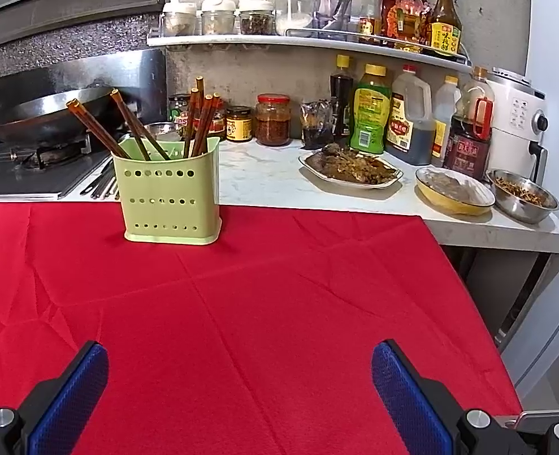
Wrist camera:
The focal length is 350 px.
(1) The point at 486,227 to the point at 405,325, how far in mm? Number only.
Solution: 393
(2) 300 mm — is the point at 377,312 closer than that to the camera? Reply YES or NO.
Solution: NO
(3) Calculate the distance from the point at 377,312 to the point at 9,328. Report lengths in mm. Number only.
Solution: 443
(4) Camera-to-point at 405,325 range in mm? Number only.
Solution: 379
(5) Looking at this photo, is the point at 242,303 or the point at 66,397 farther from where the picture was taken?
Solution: point at 242,303
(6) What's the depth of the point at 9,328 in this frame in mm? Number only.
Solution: 306
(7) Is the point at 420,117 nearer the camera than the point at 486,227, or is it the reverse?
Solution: point at 486,227
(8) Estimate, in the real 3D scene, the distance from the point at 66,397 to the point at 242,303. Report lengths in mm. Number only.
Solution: 327
